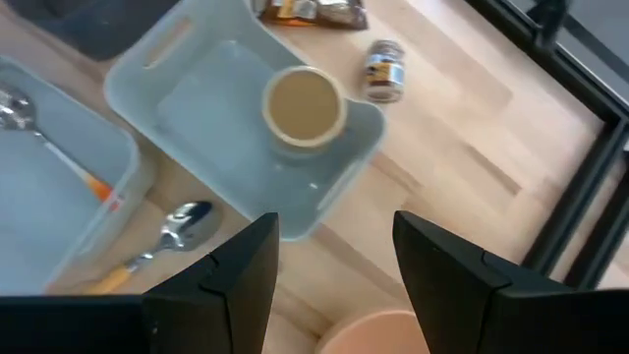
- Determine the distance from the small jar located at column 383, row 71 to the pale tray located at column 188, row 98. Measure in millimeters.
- Close to 197 mm.
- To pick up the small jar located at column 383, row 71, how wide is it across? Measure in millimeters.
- 40 mm
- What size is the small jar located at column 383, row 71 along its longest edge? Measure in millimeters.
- close to 63 mm
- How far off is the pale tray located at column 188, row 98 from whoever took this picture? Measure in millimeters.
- About 320 mm from the camera.
